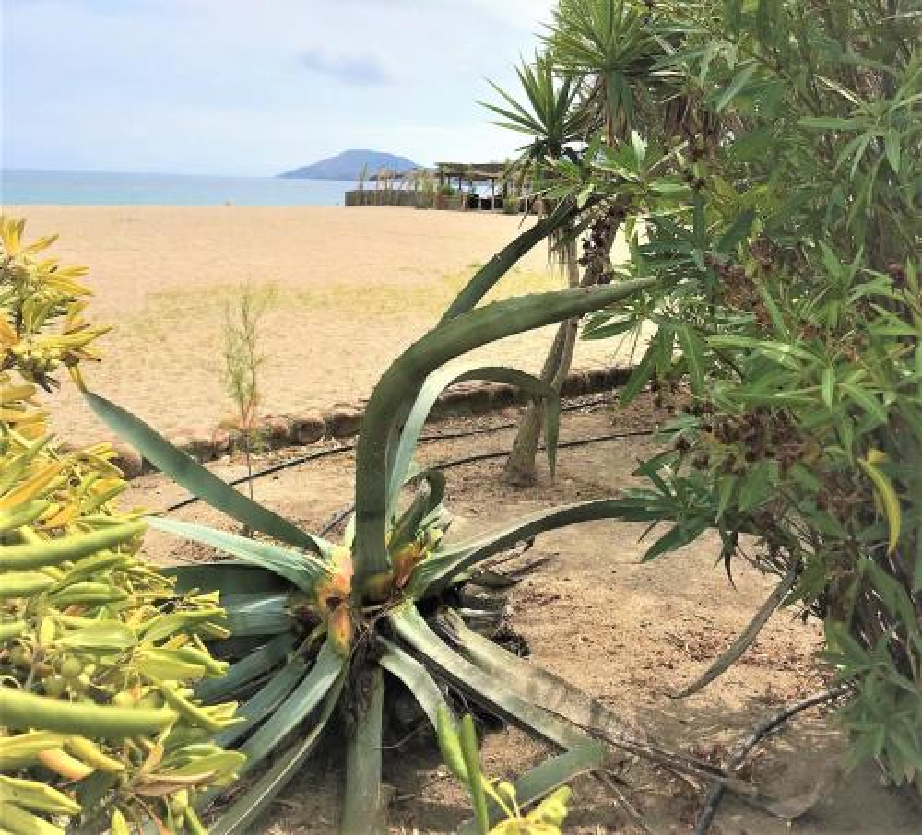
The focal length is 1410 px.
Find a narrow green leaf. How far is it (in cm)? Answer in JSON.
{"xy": [417, 375], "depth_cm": 398.3}
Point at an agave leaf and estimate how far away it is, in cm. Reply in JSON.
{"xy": [579, 706], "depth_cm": 437.9}
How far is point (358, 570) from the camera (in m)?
4.56
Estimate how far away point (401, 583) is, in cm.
464.9
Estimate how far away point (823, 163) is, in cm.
385.3
